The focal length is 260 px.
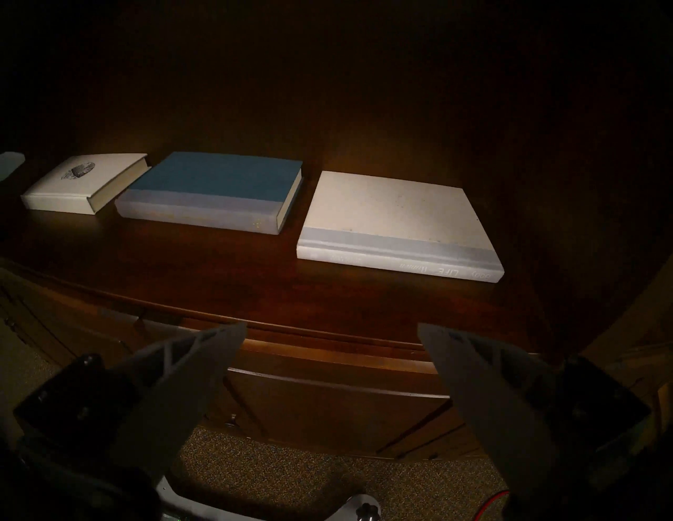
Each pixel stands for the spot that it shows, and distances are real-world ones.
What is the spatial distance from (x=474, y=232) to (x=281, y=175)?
0.926 ft

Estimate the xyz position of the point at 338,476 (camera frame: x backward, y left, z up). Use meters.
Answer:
(-0.707, -0.021, -0.679)

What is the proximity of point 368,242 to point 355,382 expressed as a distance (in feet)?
0.503

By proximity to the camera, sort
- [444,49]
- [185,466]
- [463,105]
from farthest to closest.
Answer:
[185,466], [463,105], [444,49]

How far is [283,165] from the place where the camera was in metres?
0.402

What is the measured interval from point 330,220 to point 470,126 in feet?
0.836

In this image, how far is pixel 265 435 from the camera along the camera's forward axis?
57.5 cm

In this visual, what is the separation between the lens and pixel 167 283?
259mm

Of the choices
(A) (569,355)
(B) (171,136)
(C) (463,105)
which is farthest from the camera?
(B) (171,136)

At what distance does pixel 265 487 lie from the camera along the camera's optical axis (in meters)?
0.668

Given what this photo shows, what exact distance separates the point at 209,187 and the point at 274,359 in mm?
249

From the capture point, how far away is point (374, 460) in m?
0.743

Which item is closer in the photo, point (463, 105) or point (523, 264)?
point (523, 264)

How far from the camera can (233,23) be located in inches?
11.20

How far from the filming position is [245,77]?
0.337m

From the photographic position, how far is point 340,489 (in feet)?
2.231

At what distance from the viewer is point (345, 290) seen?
26.9 centimetres

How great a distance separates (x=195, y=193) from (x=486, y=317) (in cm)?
38.5

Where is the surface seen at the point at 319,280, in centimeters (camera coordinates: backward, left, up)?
(-27.6, 1.4, -2.4)

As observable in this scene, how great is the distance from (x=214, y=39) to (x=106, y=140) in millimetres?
313

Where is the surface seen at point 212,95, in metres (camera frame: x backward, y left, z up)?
(-0.357, 0.183, 0.249)

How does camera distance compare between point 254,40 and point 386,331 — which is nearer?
point 386,331

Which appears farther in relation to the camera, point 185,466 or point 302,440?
point 185,466
